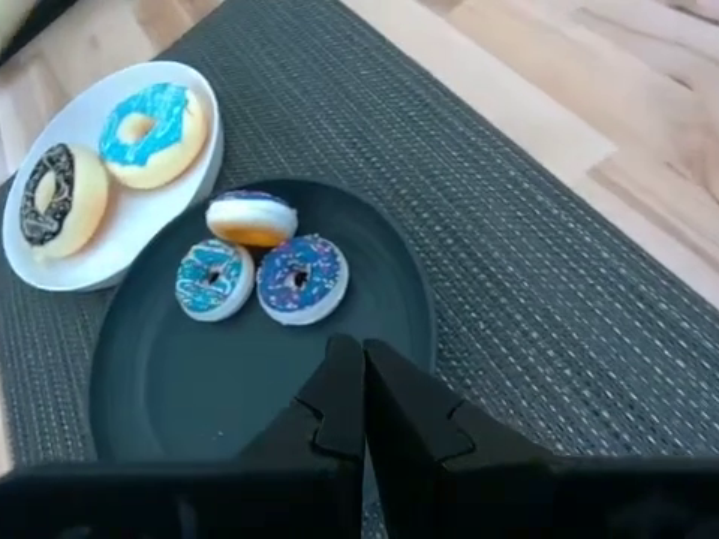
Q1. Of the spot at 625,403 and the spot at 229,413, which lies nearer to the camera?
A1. the spot at 625,403

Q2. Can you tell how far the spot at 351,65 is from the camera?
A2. 13.2 inches

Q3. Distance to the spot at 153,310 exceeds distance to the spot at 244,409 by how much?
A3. 1.6 inches

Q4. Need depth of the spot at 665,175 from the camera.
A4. 9.5 inches

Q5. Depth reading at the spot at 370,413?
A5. 3.5 inches

